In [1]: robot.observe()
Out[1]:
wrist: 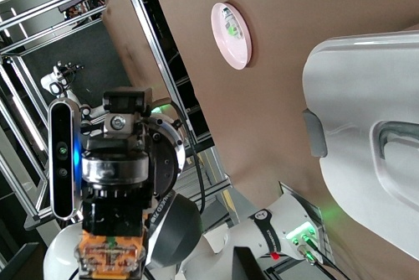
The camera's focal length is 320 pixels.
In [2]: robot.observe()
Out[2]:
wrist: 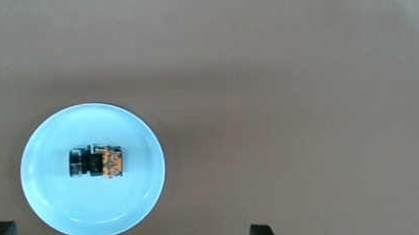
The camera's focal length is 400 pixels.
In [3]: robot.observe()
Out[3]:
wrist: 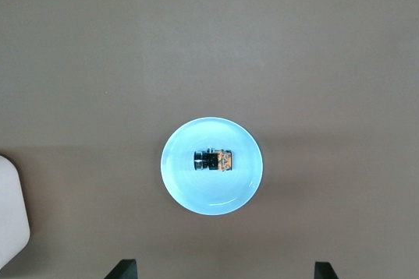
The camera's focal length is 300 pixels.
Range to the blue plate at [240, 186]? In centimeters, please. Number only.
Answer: 57.5
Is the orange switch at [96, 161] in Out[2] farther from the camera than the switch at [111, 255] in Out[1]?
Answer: yes
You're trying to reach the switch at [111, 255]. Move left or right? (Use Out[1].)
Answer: left
